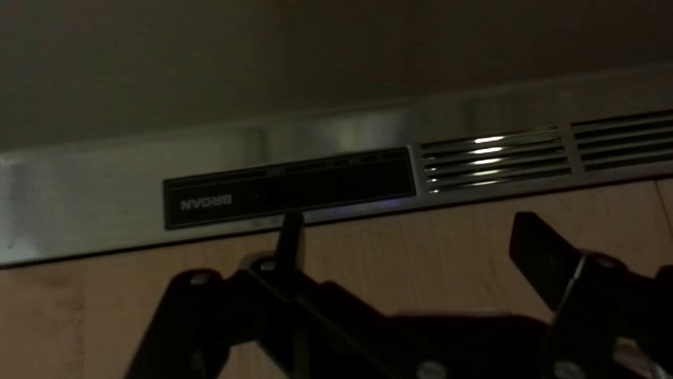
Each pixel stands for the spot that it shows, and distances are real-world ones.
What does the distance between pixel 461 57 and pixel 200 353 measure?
194mm

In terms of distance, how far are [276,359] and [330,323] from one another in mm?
35

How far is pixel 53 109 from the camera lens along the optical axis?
0.692 feet

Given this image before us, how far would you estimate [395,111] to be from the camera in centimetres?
23.1

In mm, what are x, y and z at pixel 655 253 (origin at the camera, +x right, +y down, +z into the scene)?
(173, 35, 211)

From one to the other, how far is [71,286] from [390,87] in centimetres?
21.9

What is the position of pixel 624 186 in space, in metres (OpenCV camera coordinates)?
(0.162, -0.002, 0.219)

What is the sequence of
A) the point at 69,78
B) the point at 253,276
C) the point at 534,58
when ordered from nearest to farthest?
the point at 253,276 → the point at 69,78 → the point at 534,58

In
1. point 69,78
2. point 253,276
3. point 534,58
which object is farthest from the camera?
point 534,58

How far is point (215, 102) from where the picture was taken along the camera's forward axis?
0.22 meters

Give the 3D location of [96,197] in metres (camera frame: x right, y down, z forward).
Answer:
(-0.144, 0.004, 0.230)

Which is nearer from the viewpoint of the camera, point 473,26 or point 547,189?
point 473,26

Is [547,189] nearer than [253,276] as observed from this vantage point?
No

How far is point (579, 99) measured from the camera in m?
0.23

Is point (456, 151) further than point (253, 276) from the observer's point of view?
Yes

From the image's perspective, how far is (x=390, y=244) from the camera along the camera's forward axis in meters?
0.22

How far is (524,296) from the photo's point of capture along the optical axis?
20.9cm

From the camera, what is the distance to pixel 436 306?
0.21 metres

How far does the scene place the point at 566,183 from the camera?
0.715ft

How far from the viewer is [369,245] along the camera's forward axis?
0.718ft

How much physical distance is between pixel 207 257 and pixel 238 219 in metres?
0.03

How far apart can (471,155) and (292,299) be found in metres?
0.16

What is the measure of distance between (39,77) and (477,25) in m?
0.22
